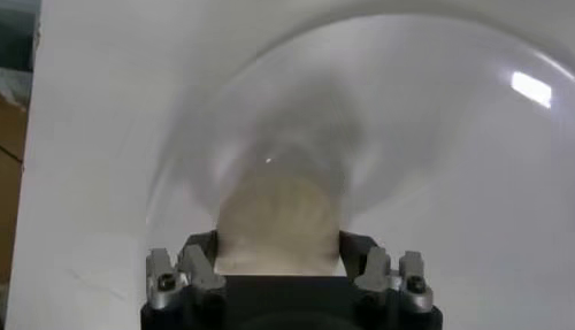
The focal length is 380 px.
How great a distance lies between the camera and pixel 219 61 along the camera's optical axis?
0.248 m

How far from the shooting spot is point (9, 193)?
2.976 feet

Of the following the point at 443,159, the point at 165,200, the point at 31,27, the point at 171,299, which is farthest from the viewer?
the point at 31,27

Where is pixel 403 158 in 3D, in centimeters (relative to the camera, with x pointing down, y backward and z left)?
(-0.5, -24.9, -7.4)

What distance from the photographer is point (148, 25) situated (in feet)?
0.803

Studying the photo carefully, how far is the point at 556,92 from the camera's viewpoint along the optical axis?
0.234 metres

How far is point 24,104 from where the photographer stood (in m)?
0.796

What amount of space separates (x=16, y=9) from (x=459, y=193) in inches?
34.60

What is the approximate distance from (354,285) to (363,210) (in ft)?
0.317

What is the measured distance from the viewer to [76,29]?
243 mm

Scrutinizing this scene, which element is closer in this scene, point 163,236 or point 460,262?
point 163,236

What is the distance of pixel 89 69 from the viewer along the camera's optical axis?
24.5cm

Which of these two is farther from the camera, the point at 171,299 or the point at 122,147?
the point at 122,147

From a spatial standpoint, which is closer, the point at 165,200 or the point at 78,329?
the point at 165,200

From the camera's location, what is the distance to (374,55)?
231 mm

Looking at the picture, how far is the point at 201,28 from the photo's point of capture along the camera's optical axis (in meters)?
0.246

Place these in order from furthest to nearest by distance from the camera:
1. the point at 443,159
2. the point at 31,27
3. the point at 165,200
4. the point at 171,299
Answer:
1. the point at 31,27
2. the point at 443,159
3. the point at 165,200
4. the point at 171,299

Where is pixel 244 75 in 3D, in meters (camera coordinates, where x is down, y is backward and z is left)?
(-0.054, -0.224, 0.026)

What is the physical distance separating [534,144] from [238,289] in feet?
0.680

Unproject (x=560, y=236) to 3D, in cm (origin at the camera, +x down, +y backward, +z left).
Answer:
(4.6, -25.6, -17.5)

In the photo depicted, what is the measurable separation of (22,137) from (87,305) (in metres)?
0.831

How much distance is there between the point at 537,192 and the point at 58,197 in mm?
318

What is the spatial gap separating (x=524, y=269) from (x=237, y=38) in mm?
243
